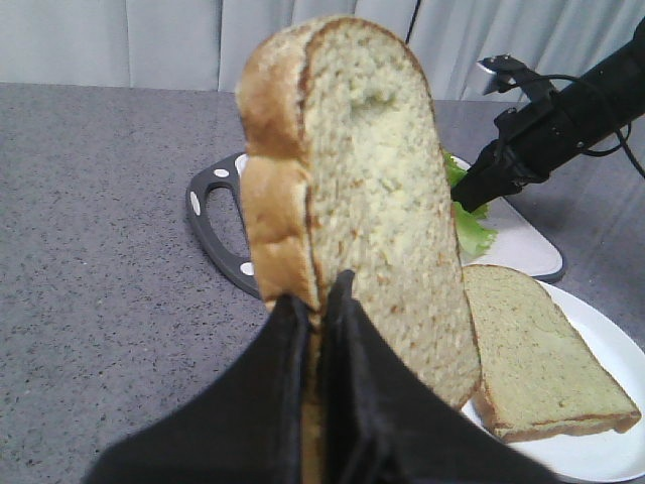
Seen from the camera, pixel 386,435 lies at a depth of 0.06m.
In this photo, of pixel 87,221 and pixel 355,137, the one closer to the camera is pixel 355,137.
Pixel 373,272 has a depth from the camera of 0.14m.
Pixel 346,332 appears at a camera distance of 0.10m.
